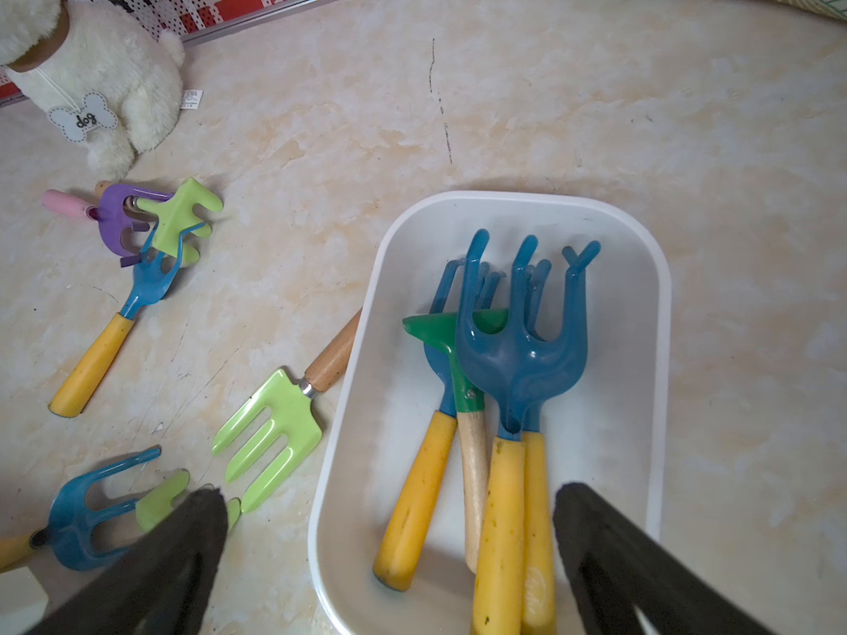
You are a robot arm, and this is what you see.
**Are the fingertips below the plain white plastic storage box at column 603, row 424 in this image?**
yes

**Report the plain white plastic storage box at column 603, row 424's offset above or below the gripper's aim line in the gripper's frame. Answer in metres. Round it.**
0.07 metres down

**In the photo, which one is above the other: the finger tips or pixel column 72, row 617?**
the finger tips

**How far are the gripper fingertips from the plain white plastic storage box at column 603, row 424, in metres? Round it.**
0.19 metres

